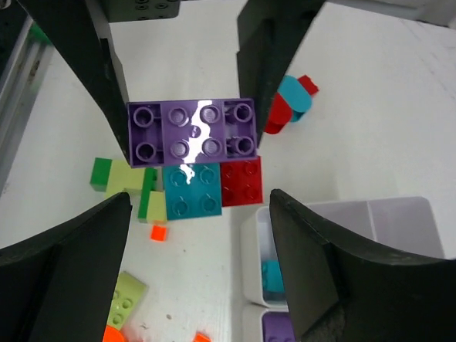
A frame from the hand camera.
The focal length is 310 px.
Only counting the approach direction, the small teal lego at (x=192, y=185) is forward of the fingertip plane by 1.6 centimetres.
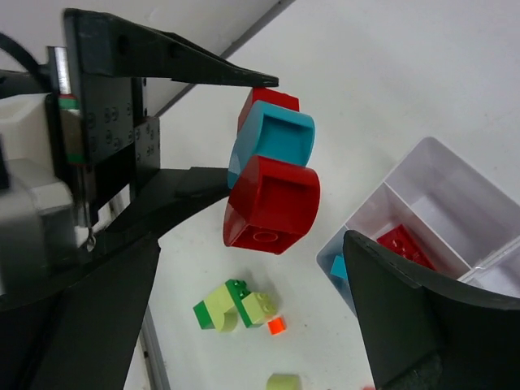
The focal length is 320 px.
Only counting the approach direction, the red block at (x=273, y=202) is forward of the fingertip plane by 1.4 centimetres.
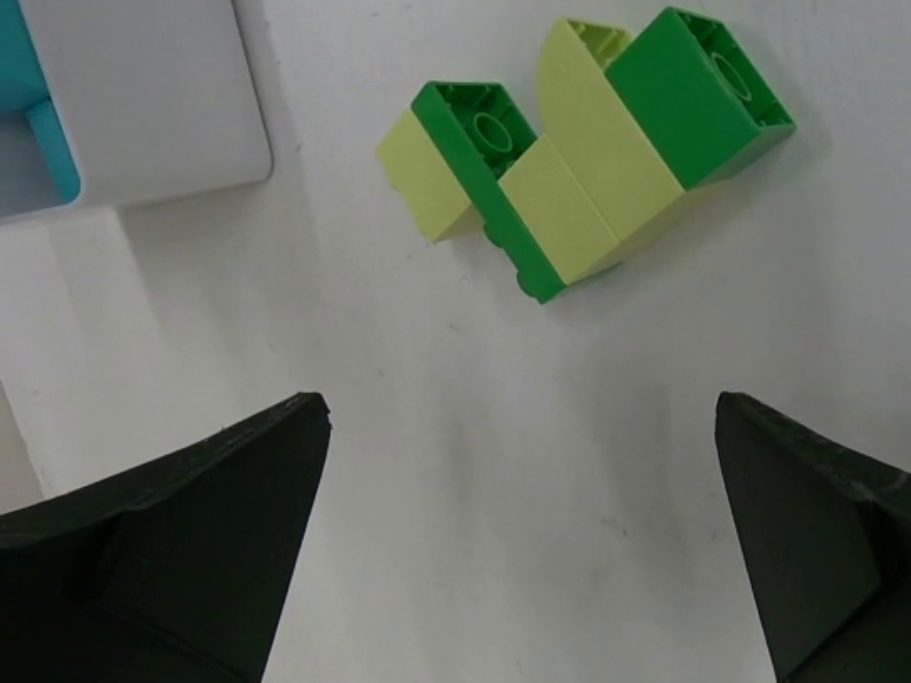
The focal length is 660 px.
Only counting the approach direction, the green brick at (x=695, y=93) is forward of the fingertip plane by 3.8 centimetres.
